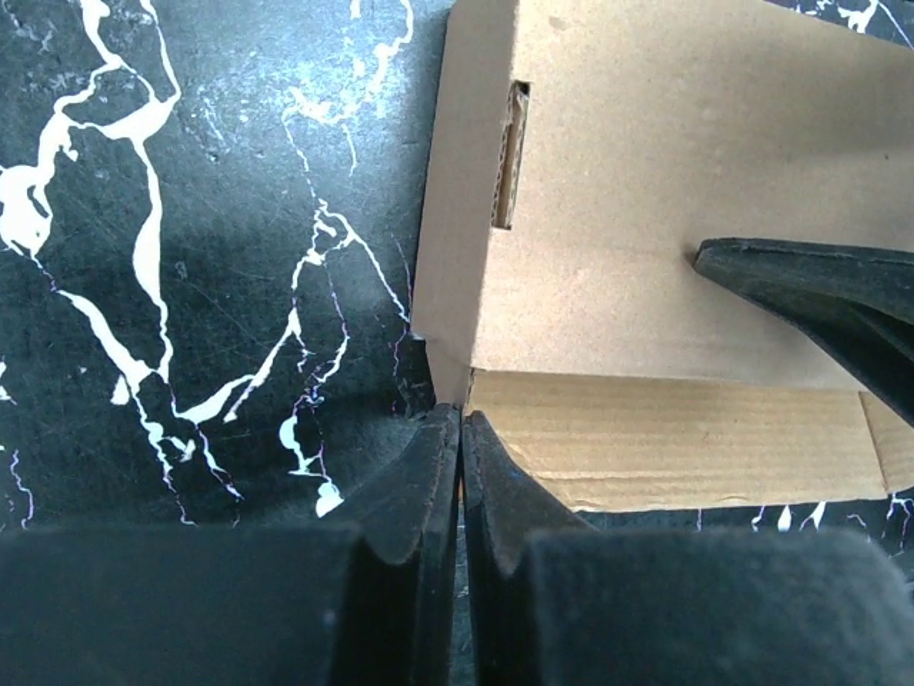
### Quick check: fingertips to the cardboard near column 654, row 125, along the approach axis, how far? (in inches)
Approximately 1.7 in.

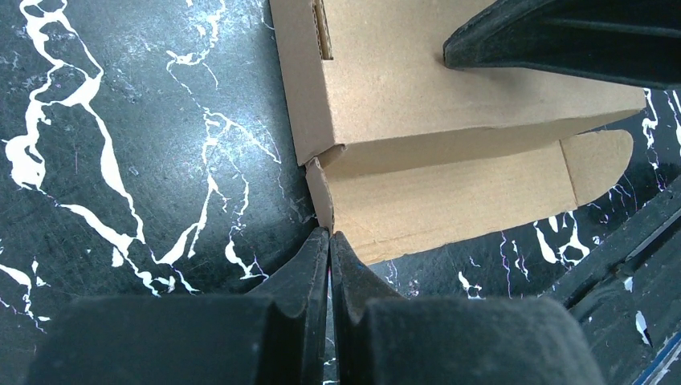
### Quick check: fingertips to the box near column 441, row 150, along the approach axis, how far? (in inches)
Approximately 1.5 in.

